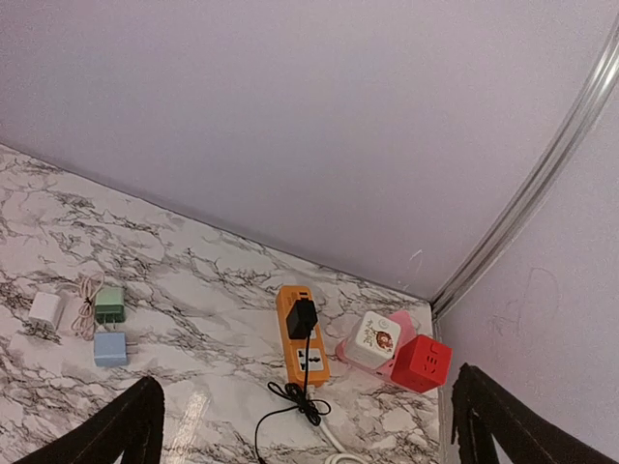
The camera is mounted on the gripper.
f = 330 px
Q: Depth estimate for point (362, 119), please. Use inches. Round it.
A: about 18 in
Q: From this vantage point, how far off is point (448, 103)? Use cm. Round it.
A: about 42 cm
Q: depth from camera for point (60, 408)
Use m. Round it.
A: about 0.29 m
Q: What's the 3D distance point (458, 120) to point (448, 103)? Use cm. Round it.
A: about 3 cm
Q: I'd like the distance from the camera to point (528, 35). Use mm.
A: about 334 mm
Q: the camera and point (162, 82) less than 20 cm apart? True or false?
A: false
